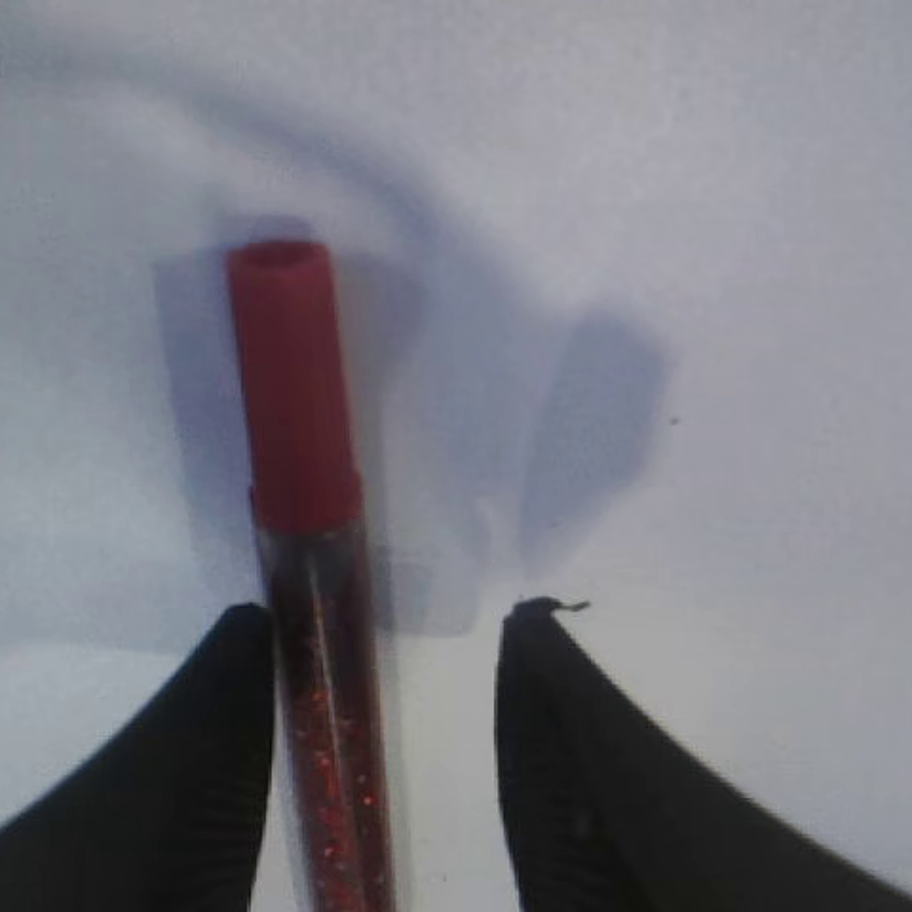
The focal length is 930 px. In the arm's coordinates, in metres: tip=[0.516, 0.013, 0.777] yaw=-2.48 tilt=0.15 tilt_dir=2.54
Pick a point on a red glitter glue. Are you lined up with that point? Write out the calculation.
Red glitter glue: pixel (304, 569)
Where the gripper would land: (387, 649)
Gap right in the image ≈ -0.010 m
Gap up in the image ≈ 0.017 m
Image right, in the arm's axes = (cos(yaw), sin(yaw)) = (cos(-2.48), sin(-2.48)) = (-0.789, -0.614)
Image up, in the arm's axes = (-sin(yaw), cos(yaw)) = (0.614, -0.789)
Move = gap right × image right + gap up × image up = -0.010 × (-0.789, -0.614) + 0.017 × (0.614, -0.789) = (0.018, -0.007) m
New position = tip + move = (0.516, 0.013) + (0.018, -0.007) = (0.534, 0.006) m
Distance to move = √(0.018² + (-0.007)²) = 0.019 m
Lined up (within 0.02 m)? 0.019 < 0.02, so yes
